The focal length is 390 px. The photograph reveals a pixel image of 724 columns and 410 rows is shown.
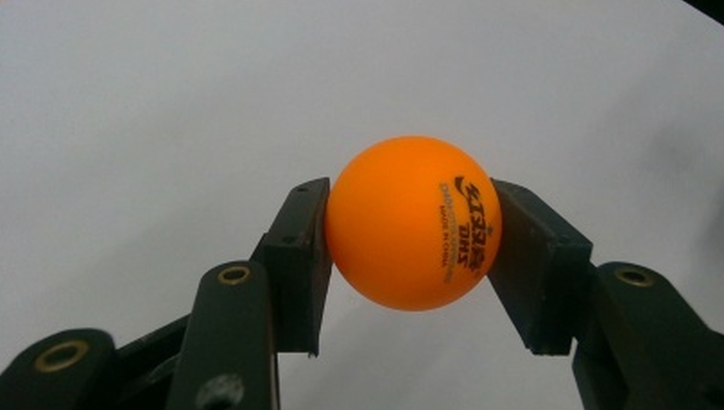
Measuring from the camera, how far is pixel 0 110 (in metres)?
0.189

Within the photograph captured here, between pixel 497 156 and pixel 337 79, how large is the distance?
10.5cm

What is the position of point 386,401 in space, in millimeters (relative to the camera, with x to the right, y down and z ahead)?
(10, 82, 161)

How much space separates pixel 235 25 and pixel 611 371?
0.249 meters

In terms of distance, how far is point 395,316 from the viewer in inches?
6.97

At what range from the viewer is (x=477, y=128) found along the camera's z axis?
0.234 m

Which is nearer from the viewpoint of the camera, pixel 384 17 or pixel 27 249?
pixel 27 249

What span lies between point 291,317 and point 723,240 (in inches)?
10.89

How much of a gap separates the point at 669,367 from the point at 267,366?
0.179 ft

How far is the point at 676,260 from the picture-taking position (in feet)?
0.715

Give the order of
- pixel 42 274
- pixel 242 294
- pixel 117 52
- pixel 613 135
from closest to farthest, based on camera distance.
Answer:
pixel 242 294
pixel 42 274
pixel 117 52
pixel 613 135

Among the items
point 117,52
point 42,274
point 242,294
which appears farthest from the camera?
point 117,52

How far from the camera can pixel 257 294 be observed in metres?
0.068

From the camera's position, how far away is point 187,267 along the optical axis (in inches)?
6.72

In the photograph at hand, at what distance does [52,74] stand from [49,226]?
86mm

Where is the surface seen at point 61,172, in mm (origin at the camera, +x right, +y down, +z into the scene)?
(-138, -15, 180)

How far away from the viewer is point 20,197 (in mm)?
172

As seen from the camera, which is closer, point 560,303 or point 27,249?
point 560,303

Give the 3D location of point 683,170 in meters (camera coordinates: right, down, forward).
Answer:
(0.210, -0.022, 0.249)

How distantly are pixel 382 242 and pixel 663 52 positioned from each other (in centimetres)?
33.9

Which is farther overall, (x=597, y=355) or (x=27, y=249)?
(x=27, y=249)

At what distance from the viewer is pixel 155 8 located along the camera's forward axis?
23.1 cm

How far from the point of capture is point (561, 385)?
0.176m
